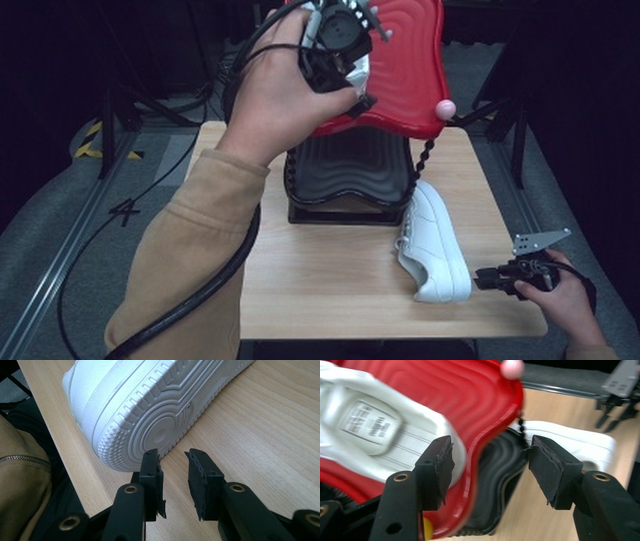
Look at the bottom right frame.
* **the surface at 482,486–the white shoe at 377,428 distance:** 30 cm
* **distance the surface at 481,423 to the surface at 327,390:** 17 cm
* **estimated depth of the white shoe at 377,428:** 17 cm
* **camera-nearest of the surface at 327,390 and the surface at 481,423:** the surface at 327,390
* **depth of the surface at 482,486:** 42 cm
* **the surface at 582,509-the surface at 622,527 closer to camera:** the surface at 622,527
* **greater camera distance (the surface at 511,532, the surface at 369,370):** the surface at 511,532
